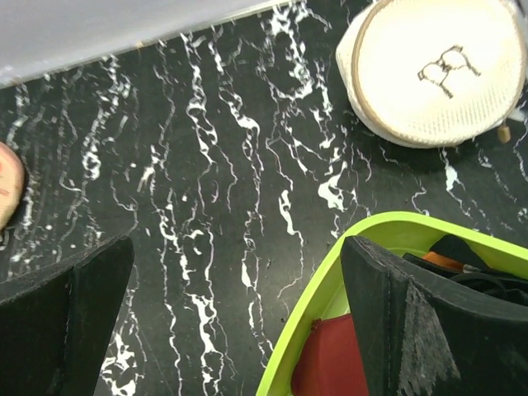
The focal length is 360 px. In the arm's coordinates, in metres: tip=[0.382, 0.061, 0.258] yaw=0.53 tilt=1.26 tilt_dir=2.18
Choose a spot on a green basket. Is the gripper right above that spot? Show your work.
Green basket: pixel (407, 231)
Where the gripper would land: (300, 299)
Error right in the image ≈ 0.101 m
Error up in the image ≈ 0.048 m
Image right, in the arm's axes = (cos(yaw), sin(yaw)) = (cos(0.53), sin(0.53)) = (0.863, 0.506)
Image up, in the arm's axes = (-sin(yaw), cos(yaw)) = (-0.506, 0.863)
Move = error right * image right + error up * image up = 0.101 * (0.863, 0.506) + 0.048 * (-0.506, 0.863) = (0.063, 0.093) m
New position = tip + move = (0.382, 0.061) + (0.063, 0.093) = (0.445, 0.154) m
Length of the move = sqrt(0.063^2 + 0.093^2) = 0.112 m
Lined up (within 0.02 m)? 0.112 >= 0.02, so no
